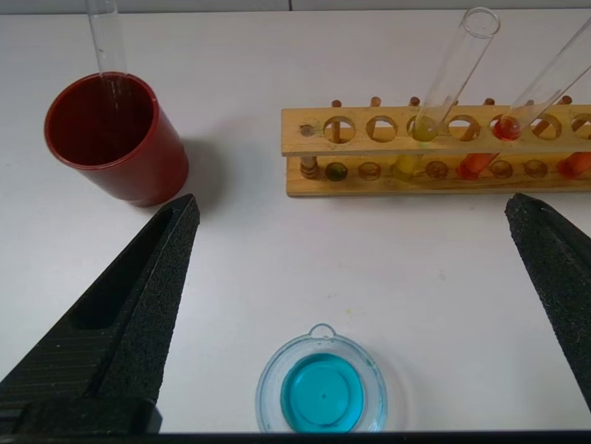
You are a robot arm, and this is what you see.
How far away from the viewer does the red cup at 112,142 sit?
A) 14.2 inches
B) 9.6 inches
A
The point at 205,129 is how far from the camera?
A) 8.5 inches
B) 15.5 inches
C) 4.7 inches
B
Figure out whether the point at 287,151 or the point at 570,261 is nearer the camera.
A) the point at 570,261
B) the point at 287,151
A
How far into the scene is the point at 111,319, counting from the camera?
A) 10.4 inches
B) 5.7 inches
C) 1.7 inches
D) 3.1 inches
D
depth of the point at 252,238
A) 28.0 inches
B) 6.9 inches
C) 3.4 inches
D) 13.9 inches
D
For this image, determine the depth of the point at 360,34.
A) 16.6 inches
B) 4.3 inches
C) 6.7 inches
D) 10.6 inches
A
